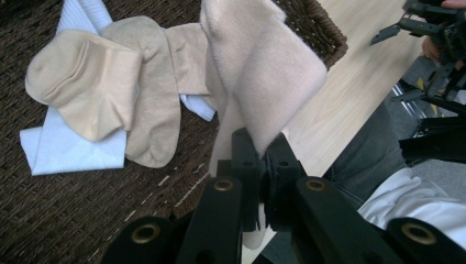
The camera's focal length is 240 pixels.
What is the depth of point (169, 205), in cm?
22.9
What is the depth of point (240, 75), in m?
0.11
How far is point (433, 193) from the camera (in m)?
0.47
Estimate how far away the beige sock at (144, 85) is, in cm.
26.4
